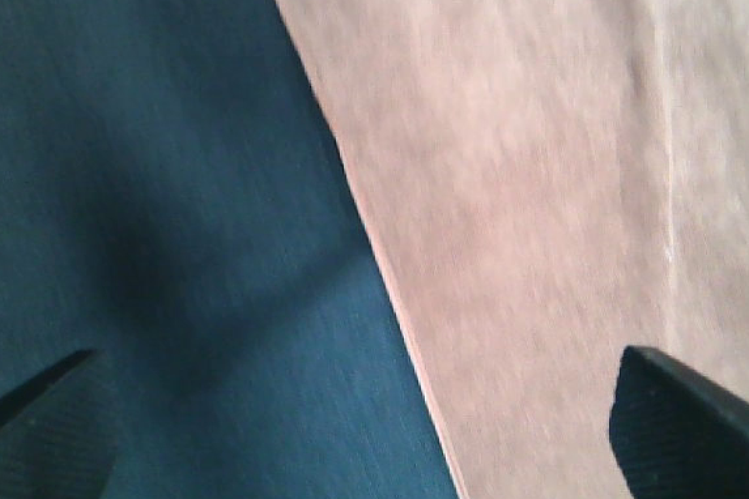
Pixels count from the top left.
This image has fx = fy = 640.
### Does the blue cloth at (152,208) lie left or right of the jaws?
Left, as far as I can tell.

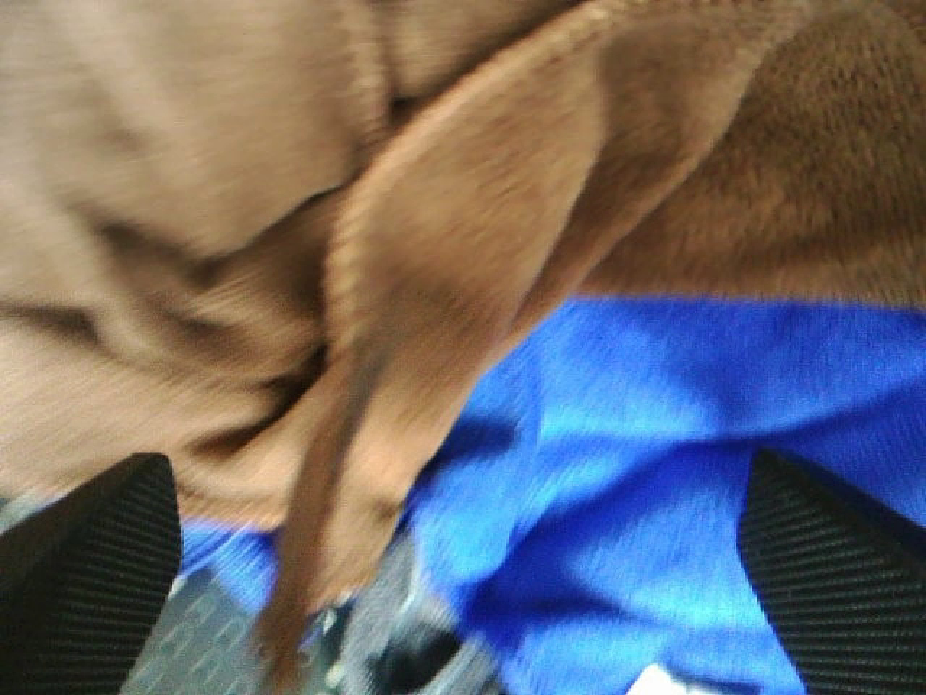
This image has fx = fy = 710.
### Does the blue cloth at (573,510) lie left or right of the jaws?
Right, as far as I can tell.

